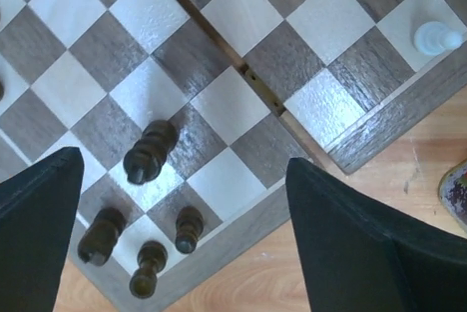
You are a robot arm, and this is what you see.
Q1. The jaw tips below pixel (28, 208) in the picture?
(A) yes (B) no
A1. B

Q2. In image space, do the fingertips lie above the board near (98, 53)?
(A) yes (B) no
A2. B

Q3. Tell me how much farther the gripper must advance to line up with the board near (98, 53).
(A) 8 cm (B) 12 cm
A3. A

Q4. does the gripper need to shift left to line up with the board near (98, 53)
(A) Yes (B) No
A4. A

